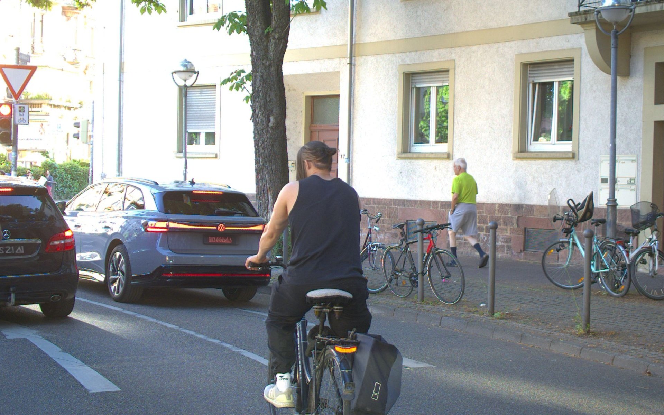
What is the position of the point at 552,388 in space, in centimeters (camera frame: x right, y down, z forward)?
(172, 143, 918)

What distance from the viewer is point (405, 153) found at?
22.9 m

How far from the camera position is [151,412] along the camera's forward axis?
26.0 ft

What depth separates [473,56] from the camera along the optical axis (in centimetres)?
2145

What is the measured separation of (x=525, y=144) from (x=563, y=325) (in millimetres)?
8261

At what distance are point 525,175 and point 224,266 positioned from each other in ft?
26.3

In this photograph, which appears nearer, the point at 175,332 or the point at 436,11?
the point at 175,332

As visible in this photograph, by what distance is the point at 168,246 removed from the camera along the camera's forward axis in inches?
546

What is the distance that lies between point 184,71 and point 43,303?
52.6ft

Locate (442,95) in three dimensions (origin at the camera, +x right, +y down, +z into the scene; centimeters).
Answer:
(212, -202, 2238)

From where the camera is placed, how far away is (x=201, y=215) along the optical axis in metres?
14.1

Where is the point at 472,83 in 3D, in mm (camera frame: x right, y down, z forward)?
(2591, -2158, 21440)

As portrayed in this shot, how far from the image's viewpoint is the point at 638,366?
1015cm

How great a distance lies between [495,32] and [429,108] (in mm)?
2521

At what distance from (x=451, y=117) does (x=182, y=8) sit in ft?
22.1

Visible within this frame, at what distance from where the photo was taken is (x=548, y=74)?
795 inches

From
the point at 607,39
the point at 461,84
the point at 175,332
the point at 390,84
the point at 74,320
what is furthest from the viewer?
the point at 390,84

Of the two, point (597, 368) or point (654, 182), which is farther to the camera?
point (654, 182)

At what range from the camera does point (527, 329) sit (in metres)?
12.4

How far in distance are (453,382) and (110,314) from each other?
5242mm

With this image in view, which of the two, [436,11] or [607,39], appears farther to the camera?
[436,11]

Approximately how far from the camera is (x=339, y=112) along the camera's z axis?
2609 cm

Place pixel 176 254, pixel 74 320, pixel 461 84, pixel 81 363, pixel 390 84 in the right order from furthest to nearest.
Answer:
pixel 390 84 > pixel 461 84 > pixel 176 254 > pixel 74 320 > pixel 81 363
